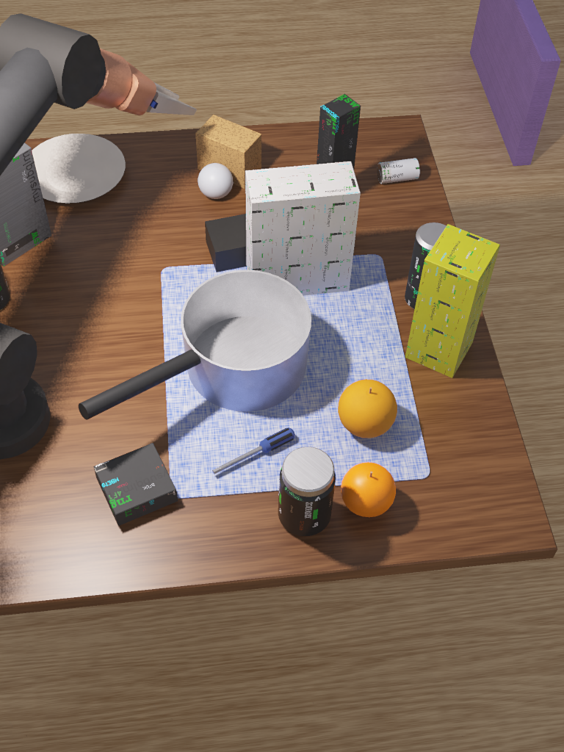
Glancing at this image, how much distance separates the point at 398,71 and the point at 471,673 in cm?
174.0

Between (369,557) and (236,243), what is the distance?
50.8 centimetres

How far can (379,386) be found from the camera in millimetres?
1260

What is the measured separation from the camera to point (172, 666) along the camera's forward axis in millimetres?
1774

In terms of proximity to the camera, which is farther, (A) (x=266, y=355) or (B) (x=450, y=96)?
(B) (x=450, y=96)

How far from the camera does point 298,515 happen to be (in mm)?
1164

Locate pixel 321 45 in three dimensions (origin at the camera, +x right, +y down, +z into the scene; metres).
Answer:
(0.114, -0.960, 2.875)

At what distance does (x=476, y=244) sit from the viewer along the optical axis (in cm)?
123.4

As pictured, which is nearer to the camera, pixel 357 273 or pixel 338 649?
pixel 357 273

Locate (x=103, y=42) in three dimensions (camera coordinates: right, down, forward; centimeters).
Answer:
(-51.8, -96.7, 286.2)

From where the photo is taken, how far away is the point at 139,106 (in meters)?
1.34

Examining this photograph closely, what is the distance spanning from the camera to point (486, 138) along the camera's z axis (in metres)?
2.65

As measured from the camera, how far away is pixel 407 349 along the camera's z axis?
1.36 meters

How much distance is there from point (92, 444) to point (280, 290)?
325 mm

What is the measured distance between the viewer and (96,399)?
1.17 meters

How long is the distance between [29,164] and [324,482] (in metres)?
0.63

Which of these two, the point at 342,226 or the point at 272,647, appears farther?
the point at 272,647
